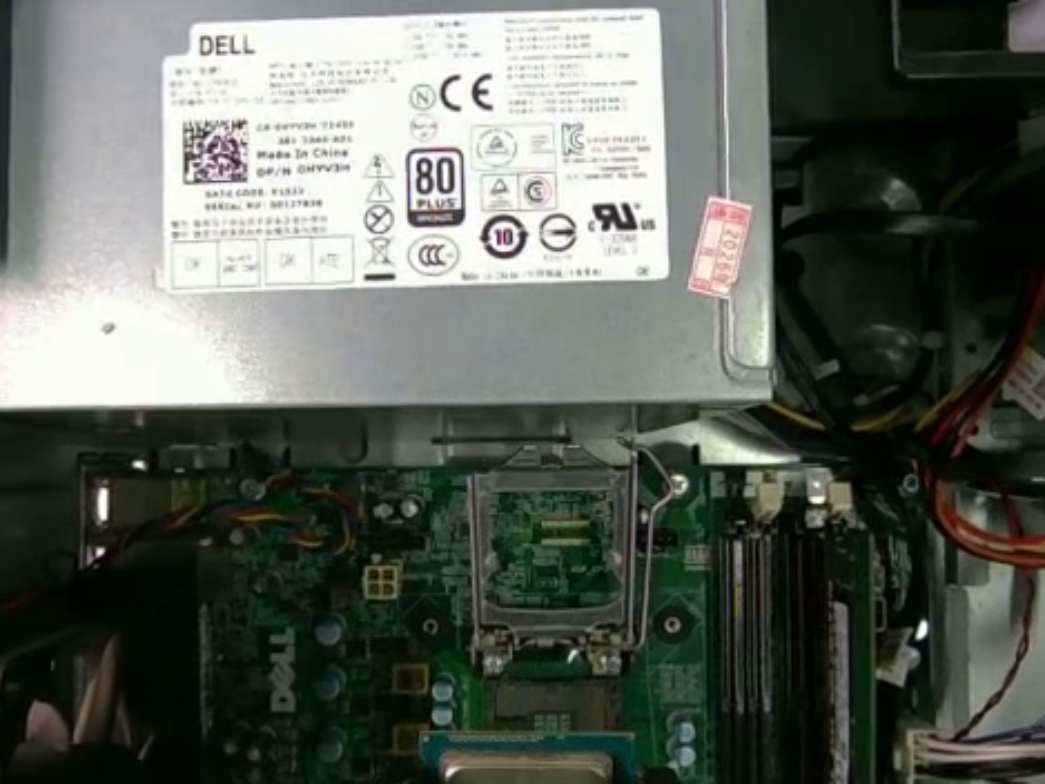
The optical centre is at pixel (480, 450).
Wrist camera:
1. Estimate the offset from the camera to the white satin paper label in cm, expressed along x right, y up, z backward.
[-0.7, 4.6, -13.6]
